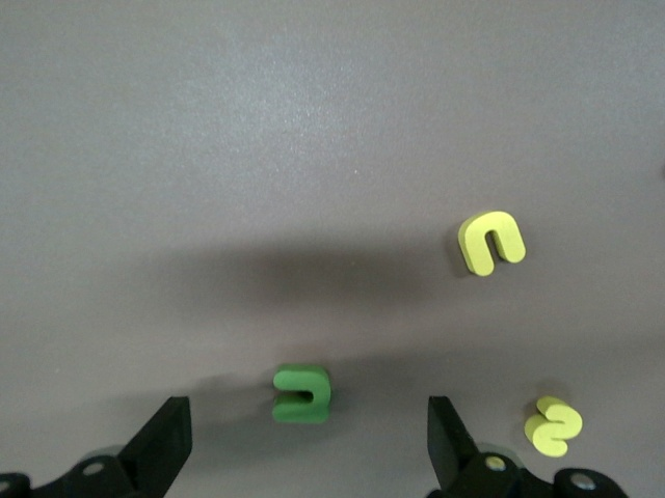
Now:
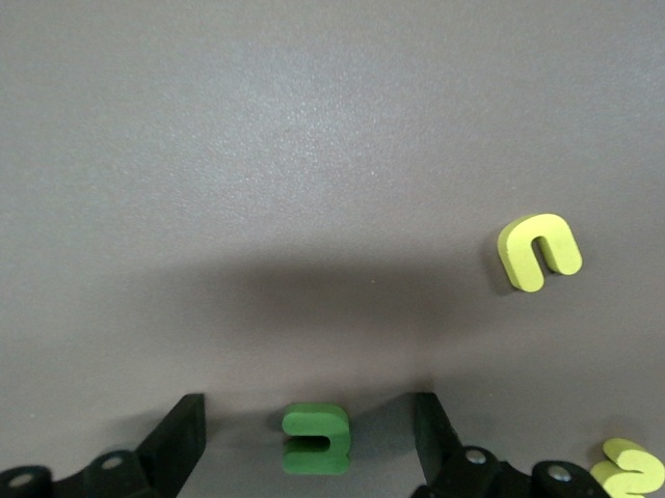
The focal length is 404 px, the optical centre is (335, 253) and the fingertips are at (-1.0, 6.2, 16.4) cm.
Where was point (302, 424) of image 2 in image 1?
[290, 381]
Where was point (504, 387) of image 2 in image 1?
[459, 354]
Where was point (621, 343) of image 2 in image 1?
[555, 320]
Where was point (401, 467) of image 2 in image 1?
[372, 419]
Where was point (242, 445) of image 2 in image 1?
[237, 398]
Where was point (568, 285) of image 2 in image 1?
[514, 271]
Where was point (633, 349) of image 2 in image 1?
[564, 324]
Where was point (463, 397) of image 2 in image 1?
[426, 362]
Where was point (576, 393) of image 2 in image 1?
[517, 360]
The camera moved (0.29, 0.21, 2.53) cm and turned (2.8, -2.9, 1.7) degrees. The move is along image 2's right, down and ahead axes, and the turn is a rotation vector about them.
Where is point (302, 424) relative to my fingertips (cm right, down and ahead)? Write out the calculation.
Same point in image 1: (290, 381)
Lens distortion: small
Corrected for the turn = (290, 381) rotated by (-2.8, 2.9, -1.7) degrees = (314, 404)
Disparity in y = 404 - 424 = -20 px
Pixels from centre = 404 - 253 = 151 px
Depth = (focal length × move down - pixels from centre × move ahead) / disparity = (404 × 0.21 - 151 × 2.53) / (-20) = (84.84 - 382.03) / (-20) = -297.19 / (-20) = 14.9 cm
Right of the camera = (x - centre x) × depth / focal length = (302 - 335) × 14.9 / 404 = -1.2 cm
Down from the camera = (y - centre y) × depth / focal length = (424 - 253) × 14.9 / 404 = 6.3 cm
Offset = (right, down, depth) - fingertips = (-1.2, 6.3, 14.9) - (-1.0, 6.2, 16.4) = (-0.2, 0.1, -1.5) cm
Would closing now pinch that exact spot? yes
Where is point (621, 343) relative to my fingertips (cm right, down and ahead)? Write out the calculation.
Same point in image 1: (555, 320)
Lens distortion: small
Corrected for the turn = (555, 320) rotated by (-2.8, 2.9, -1.7) degrees = (587, 336)
Disparity in x = 587 - 621 = -34 px
Pixels from centre = 587 - 335 = 252 px
Depth = (focal length × move right - pixels from centre × move ahead) / disparity = (404 × 0.29 - 252 × 2.53) / (-34) = (117.16 - 637.56) / (-34) = -520.4 / (-34) = 15.3 cm
Right of the camera ≈ 11.0 cm
Down from the camera ≈ 3.5 cm
Offset = (right, down, depth) - fingertips = (11.0, 3.5, 15.3) - (-1.0, 6.2, 16.4) = (12.0, -2.7, -1.1) cm
Would closing now pinch that exact spot? no
